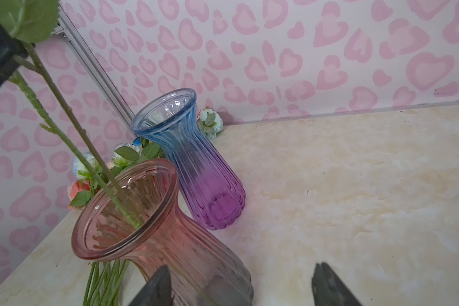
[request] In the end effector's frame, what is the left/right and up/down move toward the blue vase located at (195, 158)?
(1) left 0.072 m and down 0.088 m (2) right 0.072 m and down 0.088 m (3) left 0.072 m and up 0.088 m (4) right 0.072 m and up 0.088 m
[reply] (1) left 0.072 m and down 0.088 m
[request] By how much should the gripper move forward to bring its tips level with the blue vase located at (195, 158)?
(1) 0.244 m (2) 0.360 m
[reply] (1) 0.244 m
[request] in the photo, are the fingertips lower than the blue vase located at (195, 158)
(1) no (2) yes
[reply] (2) yes
